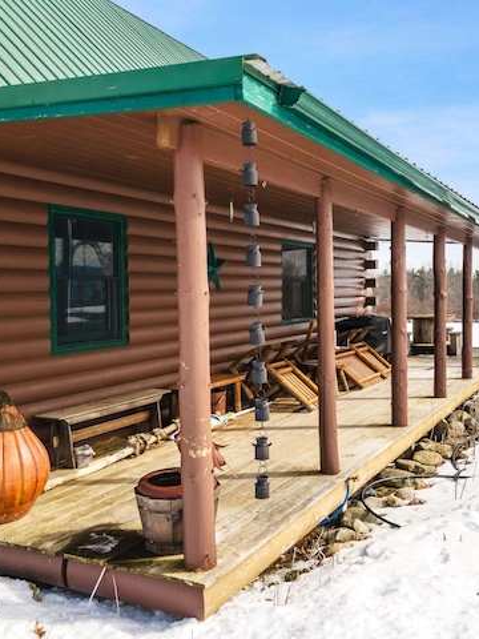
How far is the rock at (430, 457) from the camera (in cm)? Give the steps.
Edges: (412, 455), (444, 460)
True span ≈ 40.3 cm
Span in the image = √((444 - 412)² + (460 - 455)²) = 32 px
Focal length ≈ 630 px
Depth = focal length · true span / span in the image = 630 · 40.3 / 32 = 793.4 cm
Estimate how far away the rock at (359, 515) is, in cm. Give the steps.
Edges: (339, 521), (379, 523)
True span ≈ 37.5 cm
Span in the image = √((379 - 339)² + (523 - 521)²) = 40 px
Depth = focal length · true span / span in the image = 630 · 37.5 / 40 = 590.6 cm
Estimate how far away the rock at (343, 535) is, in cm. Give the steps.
Edges: (332, 538), (359, 537)
True span ≈ 23.2 cm
Span in the image = √((359 - 332)² + (538 - 537)²) = 27 px
Depth = focal length · true span / span in the image = 630 · 23.2 / 27 = 541.3 cm
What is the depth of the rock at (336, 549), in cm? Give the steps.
Edges: (325, 555), (350, 543)
True span ≈ 22.9 cm
Span in the image = √((350 - 325)² + (555 - 543)²) = 28 px
Depth = focal length · true span / span in the image = 630 · 22.9 / 28 = 515.2 cm
